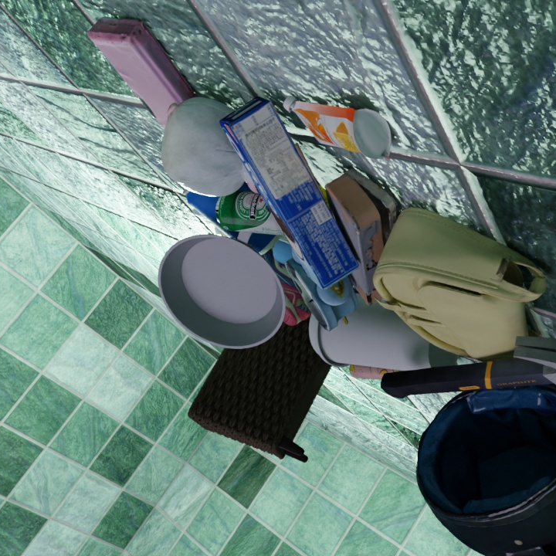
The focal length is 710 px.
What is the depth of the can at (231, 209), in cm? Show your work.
Edges: (188, 191), (269, 253)
Real size across the view ≈ 15.0 cm
Apparent size = √((269 − 188)² + (253 − 191)²) = 102 px
Distance = focal length × real size ÷ apparent size = 710 × 15.0 ÷ 102 = 104.4 cm
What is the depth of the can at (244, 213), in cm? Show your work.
Edges: (216, 218), (277, 223)
Real size across the view ≈ 7.9 cm
Apparent size = √((277 − 216)² + (223 − 218)²) = 61 px
Distance = focal length × real size ÷ apparent size = 710 × 7.9 ÷ 61 = 92.0 cm
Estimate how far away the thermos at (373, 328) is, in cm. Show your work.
Edges: (310, 343), (455, 356)
Real size across the view ≈ 22.3 cm
Apparent size = √((455 − 310)² + (356 − 343)²) = 146 px
Distance = focal length × real size ÷ apparent size = 710 × 22.3 ÷ 146 = 108.4 cm
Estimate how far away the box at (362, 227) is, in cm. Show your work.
Edges: (340, 175), (379, 298)
Real size across the view ≈ 15.8 cm
Apparent size = √((379 − 340)² + (298 − 175)²) = 129 px
Distance = focal length × real size ÷ apparent size = 710 × 15.8 ÷ 129 = 87.0 cm
